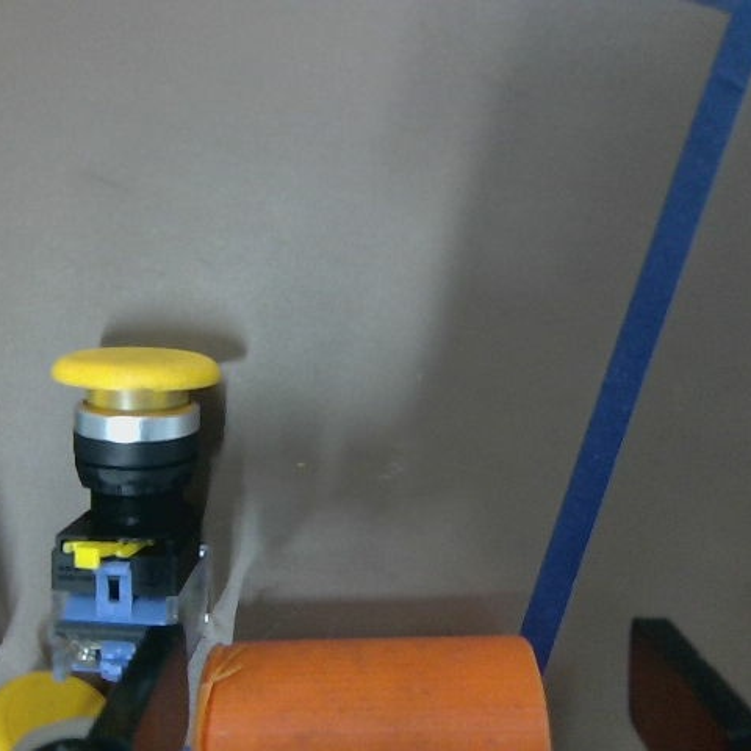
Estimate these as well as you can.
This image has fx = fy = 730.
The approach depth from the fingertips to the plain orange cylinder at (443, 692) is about 0.9 cm.
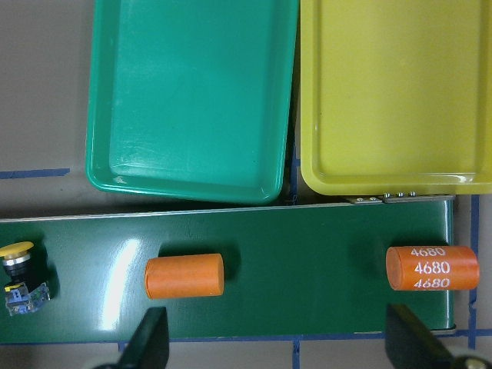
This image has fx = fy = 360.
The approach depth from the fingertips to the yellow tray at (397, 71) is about 31.6 cm.
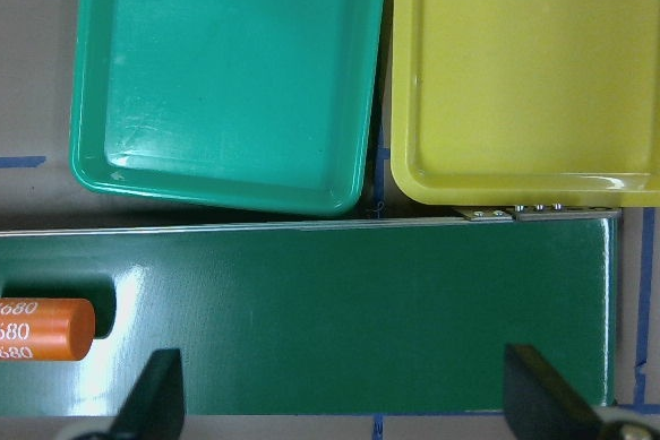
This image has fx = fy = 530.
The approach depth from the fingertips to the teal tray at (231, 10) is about 31.7 cm.
